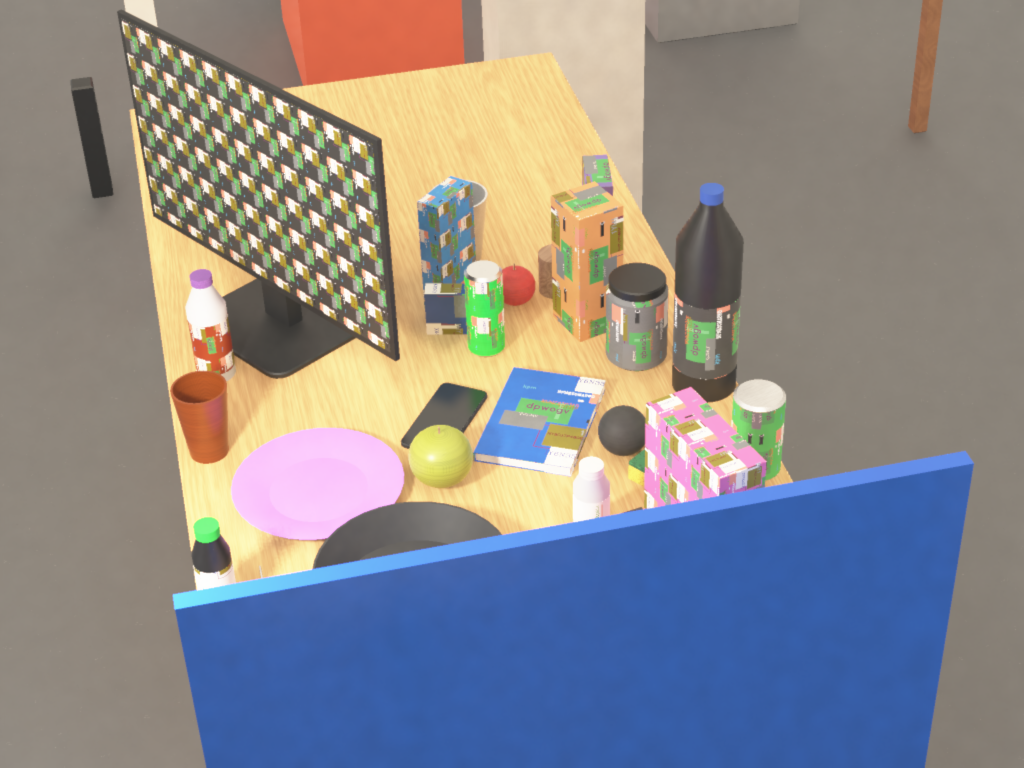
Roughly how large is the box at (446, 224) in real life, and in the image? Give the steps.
Real size ≈ 14.7 cm
Edge pixels: (444, 181), (449, 282)
Apparent size = √((449 − 444)² + (282 − 181)²) = 101 px
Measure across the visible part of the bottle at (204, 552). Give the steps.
Real size ≈ 4.5 cm
Edge pixels: (191, 555), (229, 548)
Apparent size = √((229 − 191)² + (555 − 548)²) = 39 px
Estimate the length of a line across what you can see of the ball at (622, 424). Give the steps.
Real size ≈ 6.5 cm
Edge pixels: (622, 405), (622, 455)
Apparent size = 455 − 405 = 50 px
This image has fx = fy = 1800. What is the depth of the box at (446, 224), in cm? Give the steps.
Distance = focal length × real size ÷ apparent size = 1800 × 14.7 ÷ 101 = 262.0 cm
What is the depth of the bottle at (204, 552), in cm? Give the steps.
Distance = focal length × real size ÷ apparent size = 1800 × 4.5 ÷ 39 = 207.7 cm
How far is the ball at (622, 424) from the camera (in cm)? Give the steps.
Distance = focal length × real size ÷ apparent size = 1800 × 6.5 ÷ 50 = 234.0 cm
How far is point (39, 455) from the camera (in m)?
3.370
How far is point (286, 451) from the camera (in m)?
2.378
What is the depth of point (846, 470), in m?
3.265
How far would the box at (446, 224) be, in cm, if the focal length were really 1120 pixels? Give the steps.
Distance = focal length × real size ÷ apparent size = 1120 × 14.7 ÷ 101 = 163.0 cm
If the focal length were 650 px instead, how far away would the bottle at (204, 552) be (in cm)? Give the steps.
Distance = focal length × real size ÷ apparent size = 650 × 4.5 ÷ 39 = 75.0 cm
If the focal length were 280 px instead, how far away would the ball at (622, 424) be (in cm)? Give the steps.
Distance = focal length × real size ÷ apparent size = 280 × 6.5 ÷ 50 = 36.4 cm
